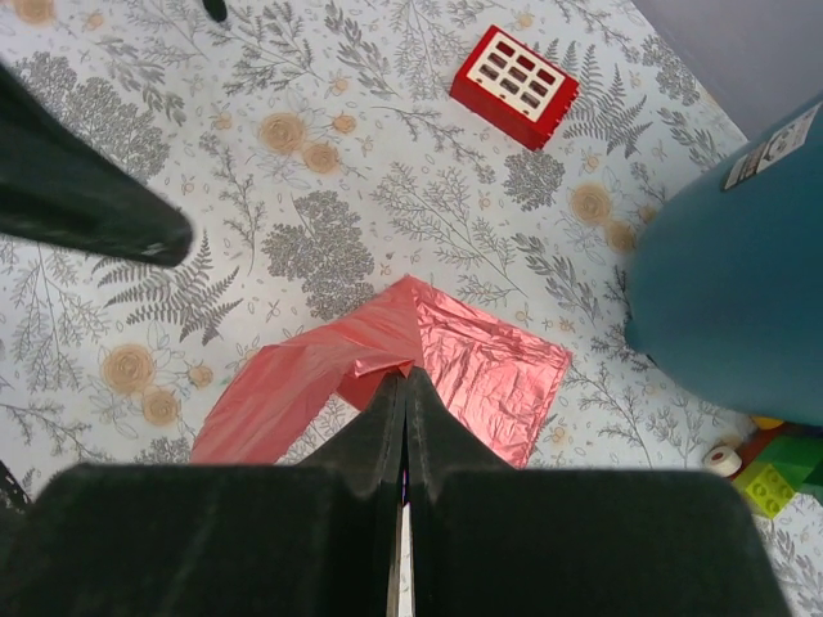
<question>The roll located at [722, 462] stays where it is. Does the white grid need to be moved left or right to reach it?</question>
<answer>right</answer>
<question>To reach the roll, which vertical direction in the picture must the white grid travel?</question>
<answer>down</answer>
<question>Does the white grid span more than 6 cm in width? Answer yes or no.</question>
<answer>Yes</answer>
